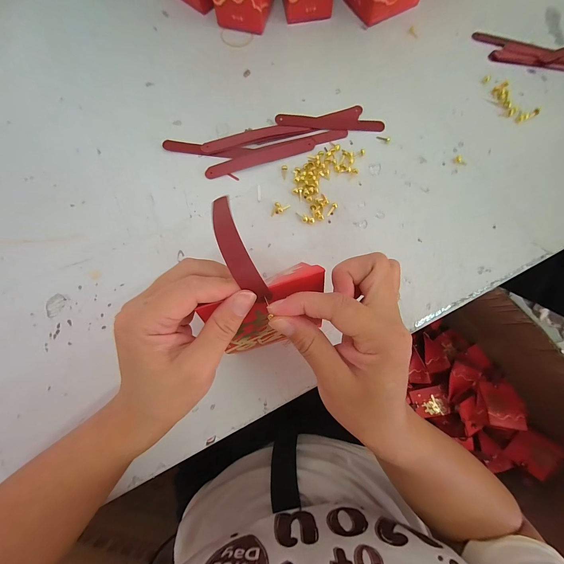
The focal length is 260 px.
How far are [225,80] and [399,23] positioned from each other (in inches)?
9.92

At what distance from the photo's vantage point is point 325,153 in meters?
0.309

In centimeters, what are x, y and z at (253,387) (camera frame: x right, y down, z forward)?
(-2.8, 10.2, 25.5)

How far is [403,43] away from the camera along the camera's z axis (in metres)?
0.352

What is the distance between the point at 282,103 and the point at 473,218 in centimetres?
26.3

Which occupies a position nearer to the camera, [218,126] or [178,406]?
[178,406]

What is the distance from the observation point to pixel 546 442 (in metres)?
0.697

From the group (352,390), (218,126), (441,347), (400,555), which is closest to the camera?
(352,390)

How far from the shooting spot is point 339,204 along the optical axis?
299mm

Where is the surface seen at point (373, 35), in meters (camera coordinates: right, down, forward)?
(0.123, -0.331, 0.353)

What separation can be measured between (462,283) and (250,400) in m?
0.248

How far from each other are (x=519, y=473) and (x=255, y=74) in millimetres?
1043

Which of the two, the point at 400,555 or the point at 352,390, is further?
the point at 400,555

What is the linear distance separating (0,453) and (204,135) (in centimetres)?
38.0

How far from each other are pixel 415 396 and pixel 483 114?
0.717 m

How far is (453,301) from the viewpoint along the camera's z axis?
0.274 meters

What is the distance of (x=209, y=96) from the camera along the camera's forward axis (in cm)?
33.2

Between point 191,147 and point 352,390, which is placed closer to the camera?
point 352,390

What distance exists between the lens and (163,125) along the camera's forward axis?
0.321 metres

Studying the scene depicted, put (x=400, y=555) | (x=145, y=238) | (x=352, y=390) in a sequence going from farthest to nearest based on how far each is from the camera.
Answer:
(x=145, y=238), (x=400, y=555), (x=352, y=390)

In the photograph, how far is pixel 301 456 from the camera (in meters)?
0.322

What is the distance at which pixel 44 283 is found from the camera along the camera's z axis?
0.274 meters

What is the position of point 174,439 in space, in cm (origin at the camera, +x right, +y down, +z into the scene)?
(-9.9, 14.6, 24.4)
